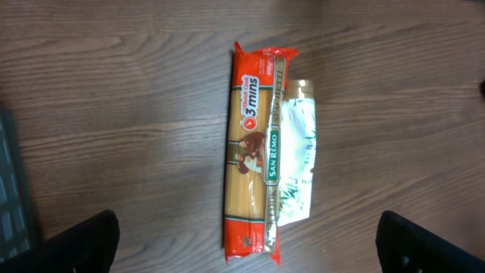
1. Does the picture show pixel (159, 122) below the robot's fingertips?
no
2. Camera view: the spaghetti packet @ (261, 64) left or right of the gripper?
right
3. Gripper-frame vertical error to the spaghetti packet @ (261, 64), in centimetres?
up by 1.3
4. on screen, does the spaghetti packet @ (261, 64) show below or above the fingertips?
above
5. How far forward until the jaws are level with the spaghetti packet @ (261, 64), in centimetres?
27.2
